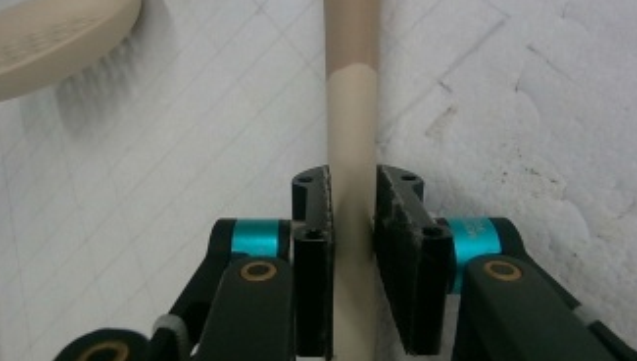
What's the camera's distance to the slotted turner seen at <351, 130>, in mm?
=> 99
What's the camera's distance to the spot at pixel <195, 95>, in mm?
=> 168
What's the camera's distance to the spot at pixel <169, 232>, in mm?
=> 154
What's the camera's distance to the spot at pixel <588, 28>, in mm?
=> 103
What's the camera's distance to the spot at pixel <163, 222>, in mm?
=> 157
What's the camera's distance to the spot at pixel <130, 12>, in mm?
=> 180
